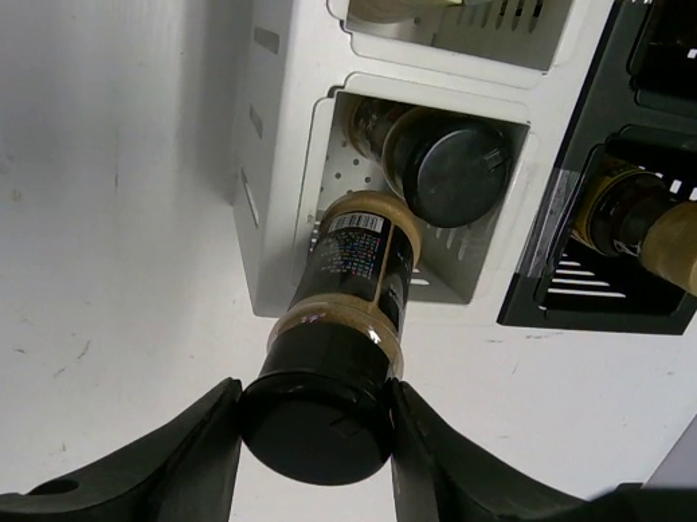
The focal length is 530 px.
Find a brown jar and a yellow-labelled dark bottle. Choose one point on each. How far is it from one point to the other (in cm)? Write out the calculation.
Brown jar: at (316, 405), depth ≈ 12.9 cm
Yellow-labelled dark bottle: at (685, 242), depth ≈ 17.8 cm
Offset across the image ≈ 13.4 cm
Depth offset = 17.8 - 12.9 = 4.9 cm
Total distance = √(offset across the image² + depth offset²) = √(13.4² + 4.9²) = 14.3 cm
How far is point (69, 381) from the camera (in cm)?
34.5
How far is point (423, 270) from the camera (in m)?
0.240
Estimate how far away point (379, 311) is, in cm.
15.8
